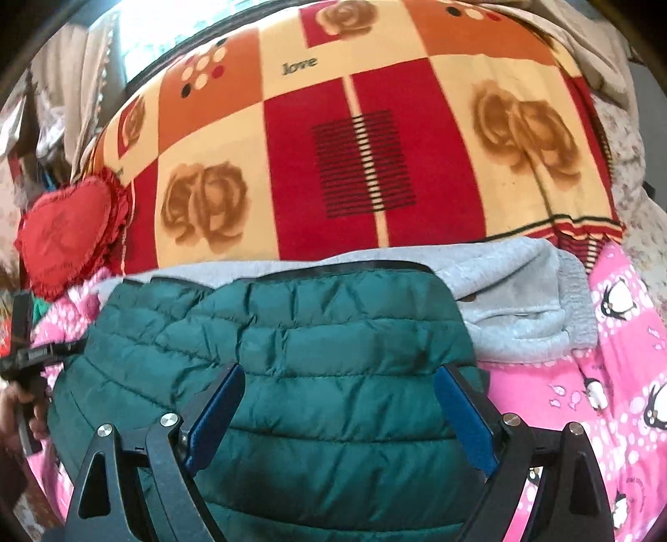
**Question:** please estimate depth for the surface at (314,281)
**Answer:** 0.210 meters.

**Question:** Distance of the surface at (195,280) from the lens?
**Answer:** 0.351 meters.

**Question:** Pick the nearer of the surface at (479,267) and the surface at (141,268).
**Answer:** The surface at (479,267).

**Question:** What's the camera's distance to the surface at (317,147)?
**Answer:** 0.308 meters.

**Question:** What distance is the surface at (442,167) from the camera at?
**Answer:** 0.276 meters.

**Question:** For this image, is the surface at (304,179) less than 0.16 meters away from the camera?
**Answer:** No.

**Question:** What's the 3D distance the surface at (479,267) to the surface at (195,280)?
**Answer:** 0.380 meters.

